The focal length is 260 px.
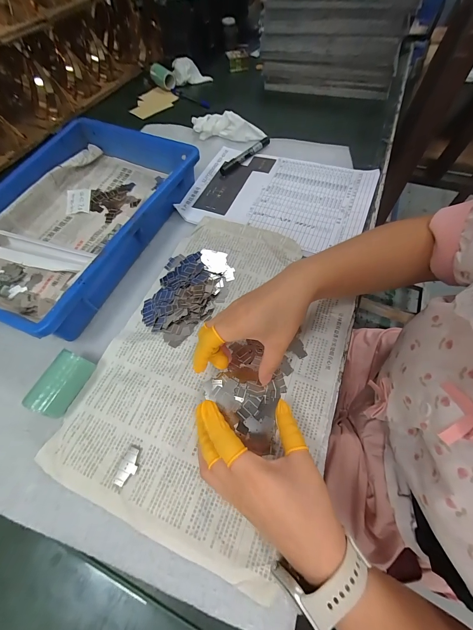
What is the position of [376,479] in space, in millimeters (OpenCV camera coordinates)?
(172, 203, 315)

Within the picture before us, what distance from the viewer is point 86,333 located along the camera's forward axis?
33.4 centimetres

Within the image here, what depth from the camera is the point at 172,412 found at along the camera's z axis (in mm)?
283

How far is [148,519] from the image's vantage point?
23.9 cm

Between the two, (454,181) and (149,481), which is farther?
(454,181)

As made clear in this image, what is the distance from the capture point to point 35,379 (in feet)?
1.02

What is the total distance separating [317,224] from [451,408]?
0.30 meters

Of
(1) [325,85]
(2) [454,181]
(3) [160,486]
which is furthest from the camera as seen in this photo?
(2) [454,181]

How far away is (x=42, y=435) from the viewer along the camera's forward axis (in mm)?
279

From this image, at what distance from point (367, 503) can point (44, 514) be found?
0.36m

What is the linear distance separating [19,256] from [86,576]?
1.305ft

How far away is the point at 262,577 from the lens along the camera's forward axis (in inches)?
8.47

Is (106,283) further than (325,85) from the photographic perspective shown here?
No

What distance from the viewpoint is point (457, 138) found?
59.0cm

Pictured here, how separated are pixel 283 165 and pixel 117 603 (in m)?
0.60

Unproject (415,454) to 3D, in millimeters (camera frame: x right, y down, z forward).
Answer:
(167, 130, 239)

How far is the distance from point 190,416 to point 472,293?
288mm

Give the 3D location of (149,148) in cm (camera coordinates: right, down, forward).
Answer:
(-15.3, -29.3, 45.1)

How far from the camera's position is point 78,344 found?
32.6cm

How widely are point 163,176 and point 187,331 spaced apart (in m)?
0.32

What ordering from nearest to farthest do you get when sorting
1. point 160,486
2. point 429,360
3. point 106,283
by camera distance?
point 429,360
point 160,486
point 106,283

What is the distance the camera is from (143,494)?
0.25 m

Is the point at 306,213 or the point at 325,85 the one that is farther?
the point at 325,85
